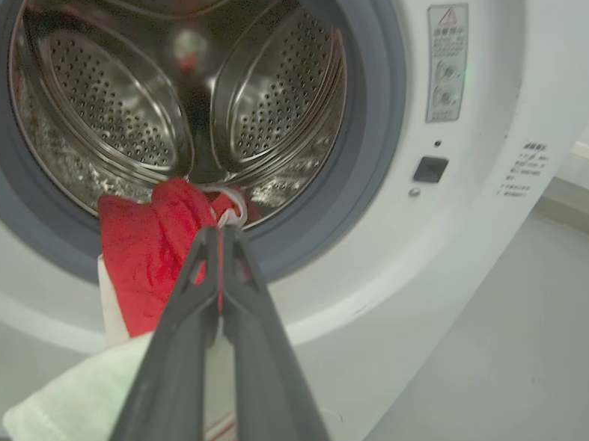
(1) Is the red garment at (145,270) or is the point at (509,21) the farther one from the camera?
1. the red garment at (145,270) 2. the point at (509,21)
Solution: 1
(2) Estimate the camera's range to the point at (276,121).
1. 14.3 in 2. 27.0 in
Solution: 2
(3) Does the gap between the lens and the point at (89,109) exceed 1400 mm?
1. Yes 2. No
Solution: 2
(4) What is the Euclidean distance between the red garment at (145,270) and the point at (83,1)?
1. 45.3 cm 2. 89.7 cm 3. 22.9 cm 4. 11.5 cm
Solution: 1
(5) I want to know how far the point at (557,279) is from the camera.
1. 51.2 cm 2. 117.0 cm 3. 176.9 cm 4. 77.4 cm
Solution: 2
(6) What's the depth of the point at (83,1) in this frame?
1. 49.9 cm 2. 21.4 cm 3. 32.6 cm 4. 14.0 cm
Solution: 1
